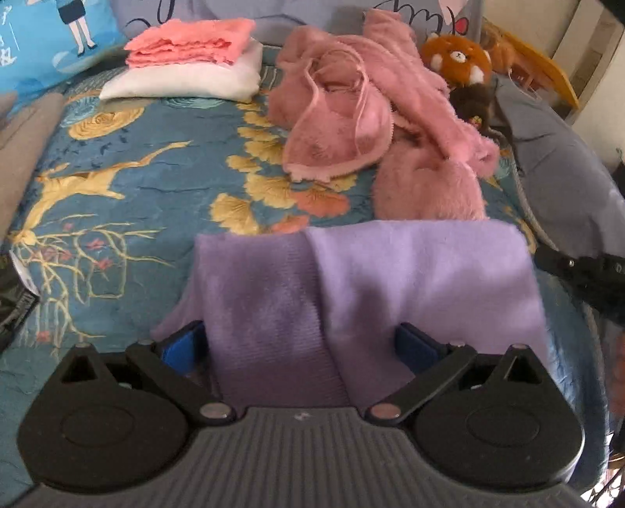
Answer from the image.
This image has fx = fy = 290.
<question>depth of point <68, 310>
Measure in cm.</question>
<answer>Maybe 13.8 cm.</answer>
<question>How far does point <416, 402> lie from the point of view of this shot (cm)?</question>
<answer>I'd say 6.3 cm.</answer>
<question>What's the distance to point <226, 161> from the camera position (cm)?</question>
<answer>Its depth is about 24.3 cm.</answer>
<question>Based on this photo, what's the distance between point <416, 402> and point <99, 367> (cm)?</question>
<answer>Looks like 9.1 cm.</answer>
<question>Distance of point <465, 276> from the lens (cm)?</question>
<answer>15.4 cm from the camera.</answer>
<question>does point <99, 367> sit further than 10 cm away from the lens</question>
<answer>nope</answer>
